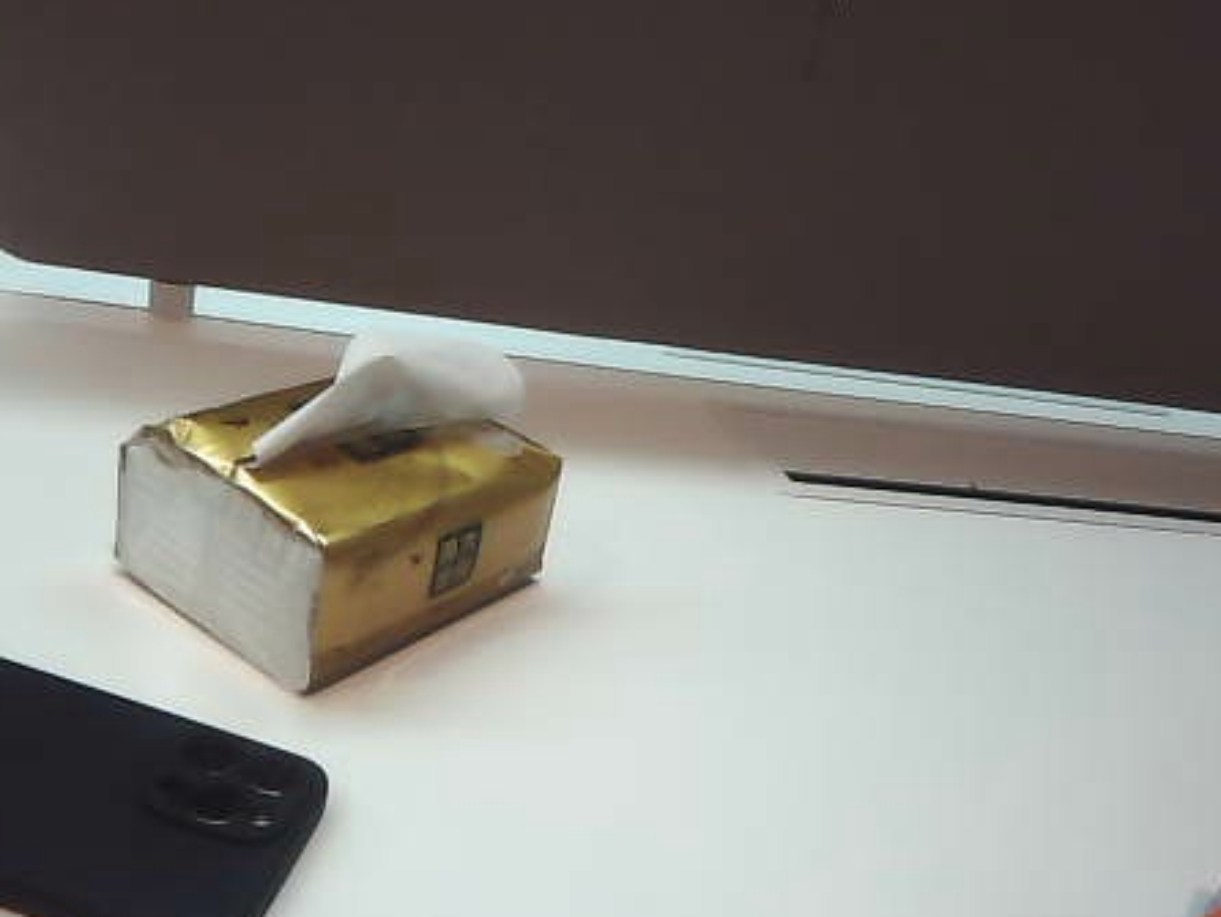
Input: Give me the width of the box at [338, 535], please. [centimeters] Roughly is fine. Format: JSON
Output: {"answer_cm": 9}
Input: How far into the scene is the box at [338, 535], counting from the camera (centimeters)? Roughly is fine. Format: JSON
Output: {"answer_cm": 39}
